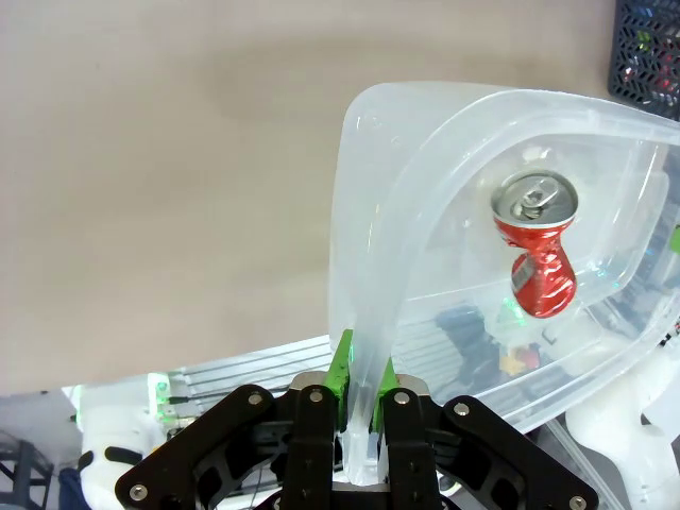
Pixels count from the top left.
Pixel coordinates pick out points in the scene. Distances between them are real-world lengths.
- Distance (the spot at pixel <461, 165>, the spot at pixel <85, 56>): 29.2 centimetres.
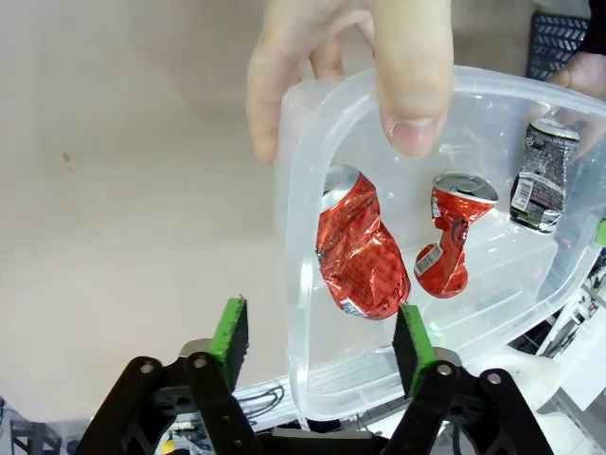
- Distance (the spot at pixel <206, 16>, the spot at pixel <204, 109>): 8.6 centimetres.
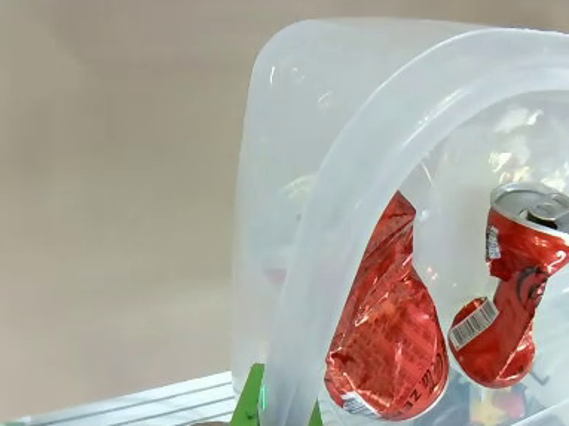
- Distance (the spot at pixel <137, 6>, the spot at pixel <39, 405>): 31.9 centimetres.
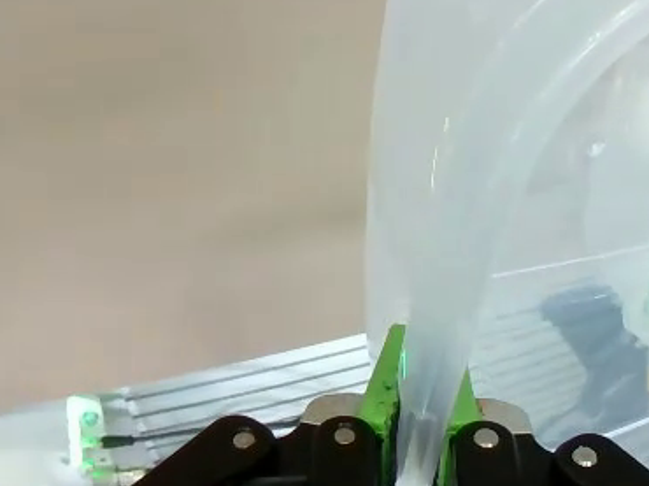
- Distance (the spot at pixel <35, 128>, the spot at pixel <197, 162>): 9.3 centimetres.
